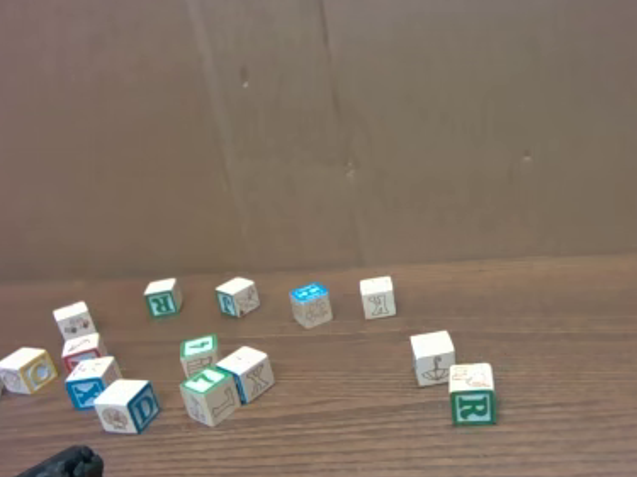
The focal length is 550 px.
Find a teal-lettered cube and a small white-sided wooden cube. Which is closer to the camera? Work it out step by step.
Teal-lettered cube: pixel (471, 377), depth ~ 37.8 cm
Small white-sided wooden cube: pixel (434, 347), depth ~ 41.9 cm
Compare the depths: 37.8 < 41.9
Closer: teal-lettered cube
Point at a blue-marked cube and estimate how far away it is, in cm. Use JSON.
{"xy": [97, 372], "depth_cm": 45.3}
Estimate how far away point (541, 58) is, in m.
0.54
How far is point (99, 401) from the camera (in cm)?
41.3
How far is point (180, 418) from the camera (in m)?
0.43
